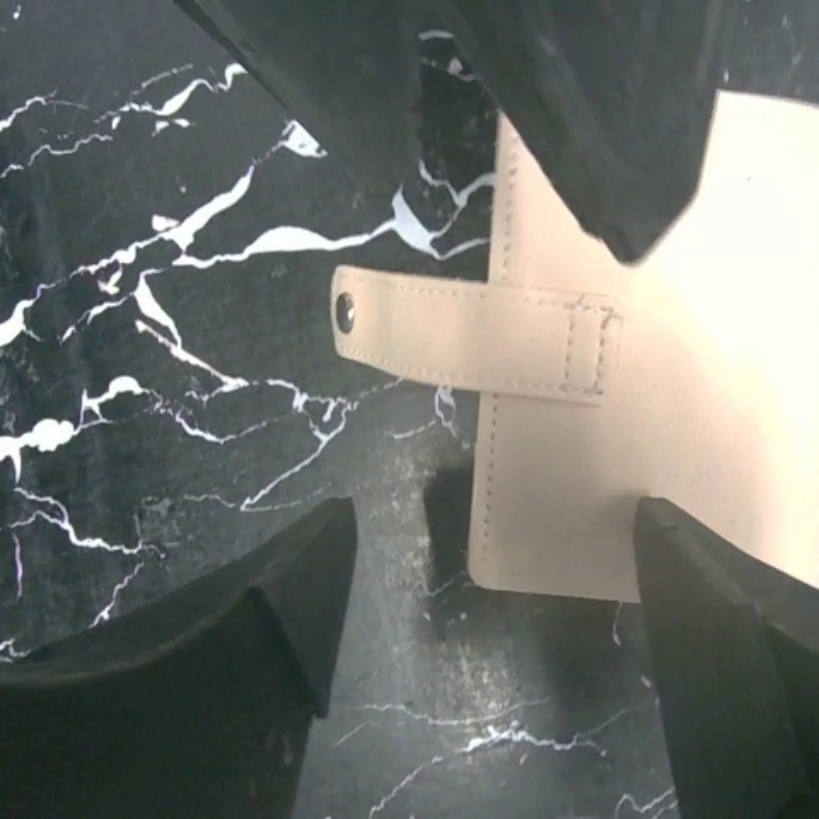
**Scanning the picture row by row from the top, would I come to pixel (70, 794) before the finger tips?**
no

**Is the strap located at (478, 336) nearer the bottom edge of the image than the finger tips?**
no

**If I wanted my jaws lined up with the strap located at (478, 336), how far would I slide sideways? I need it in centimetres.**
0.3 right

